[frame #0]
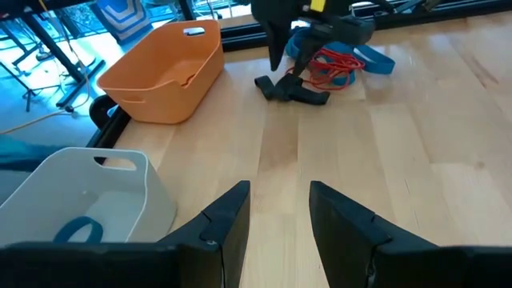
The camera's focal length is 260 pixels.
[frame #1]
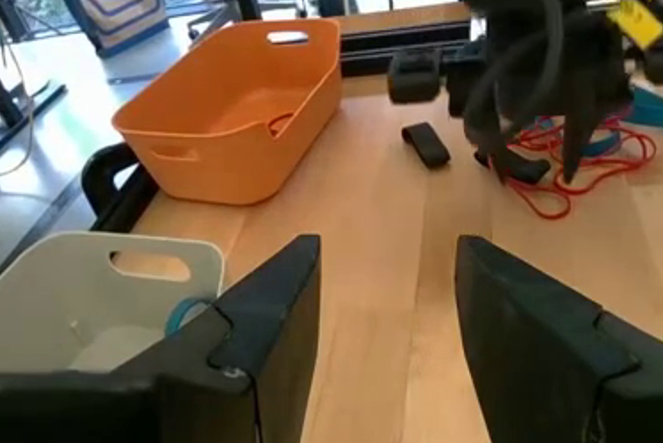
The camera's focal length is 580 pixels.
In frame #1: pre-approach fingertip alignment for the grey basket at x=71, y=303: left: 17.9 cm, down: 15.3 cm
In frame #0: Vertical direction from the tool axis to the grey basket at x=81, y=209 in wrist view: down
